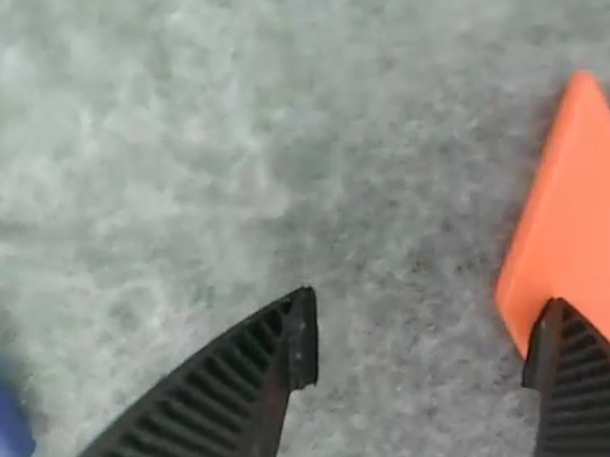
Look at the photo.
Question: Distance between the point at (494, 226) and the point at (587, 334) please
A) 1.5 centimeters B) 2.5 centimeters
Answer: B

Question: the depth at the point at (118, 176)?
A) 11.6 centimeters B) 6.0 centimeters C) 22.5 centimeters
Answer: A

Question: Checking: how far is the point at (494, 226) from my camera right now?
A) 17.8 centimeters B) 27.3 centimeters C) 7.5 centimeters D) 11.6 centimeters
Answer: D

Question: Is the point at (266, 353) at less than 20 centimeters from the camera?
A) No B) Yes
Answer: B

